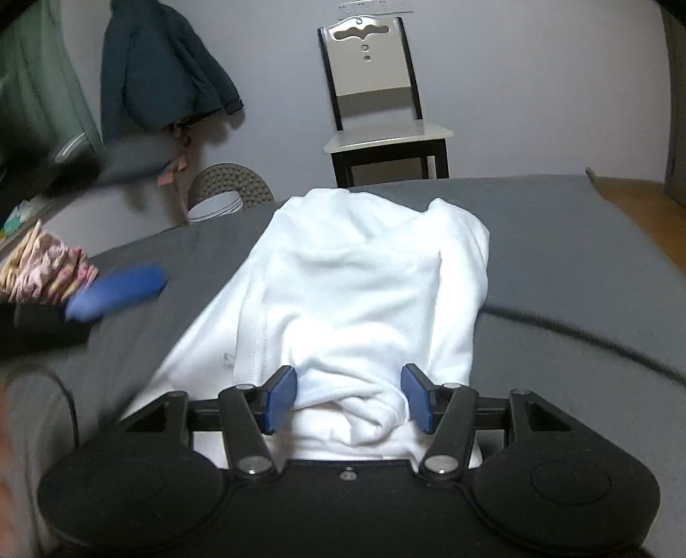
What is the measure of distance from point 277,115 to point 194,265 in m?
1.194

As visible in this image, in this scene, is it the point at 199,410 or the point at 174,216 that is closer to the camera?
the point at 199,410

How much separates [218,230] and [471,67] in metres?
1.312

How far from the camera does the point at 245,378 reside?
0.154 meters

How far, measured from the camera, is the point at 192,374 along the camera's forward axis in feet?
0.545

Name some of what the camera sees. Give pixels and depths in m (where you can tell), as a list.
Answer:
- grey bed (557, 257): 0.244 m
- dark jacket (163, 68): 0.849 m
- chair (381, 103): 1.162 m
- white garment (364, 283)

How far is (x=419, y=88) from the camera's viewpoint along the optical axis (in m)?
1.143

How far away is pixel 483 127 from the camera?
1223mm

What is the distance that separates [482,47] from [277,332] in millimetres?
1504

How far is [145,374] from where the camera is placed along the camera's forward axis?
0.776 ft

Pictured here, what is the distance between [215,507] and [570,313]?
236 mm

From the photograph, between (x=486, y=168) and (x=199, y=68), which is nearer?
(x=199, y=68)

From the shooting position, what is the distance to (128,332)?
0.291 m

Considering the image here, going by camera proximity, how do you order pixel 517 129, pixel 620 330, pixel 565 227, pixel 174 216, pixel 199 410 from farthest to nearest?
pixel 174 216
pixel 517 129
pixel 565 227
pixel 620 330
pixel 199 410

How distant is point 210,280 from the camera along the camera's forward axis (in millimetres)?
330

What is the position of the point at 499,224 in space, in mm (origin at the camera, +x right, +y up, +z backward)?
(154, 76, -302)

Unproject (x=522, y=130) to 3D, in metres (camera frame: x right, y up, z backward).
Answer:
(0.806, 0.788, -1.201)

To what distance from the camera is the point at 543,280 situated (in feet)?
0.740
